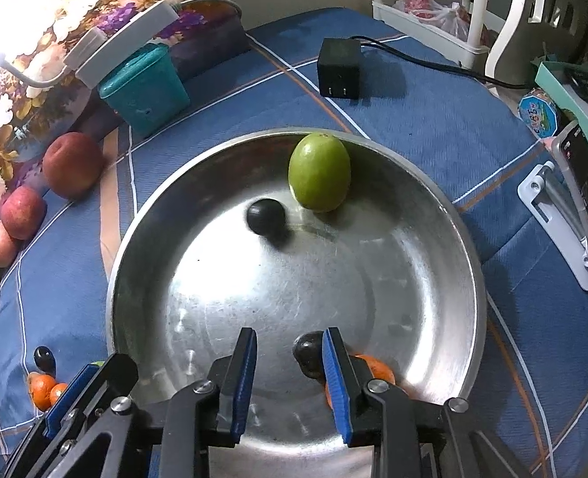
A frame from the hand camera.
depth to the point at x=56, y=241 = 23.3 centimetres
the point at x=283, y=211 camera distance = 18.4 centimetres
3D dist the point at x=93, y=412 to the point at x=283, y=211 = 16.1 centimetres
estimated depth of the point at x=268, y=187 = 20.1 centimetres
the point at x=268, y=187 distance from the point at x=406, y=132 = 12.9 centimetres
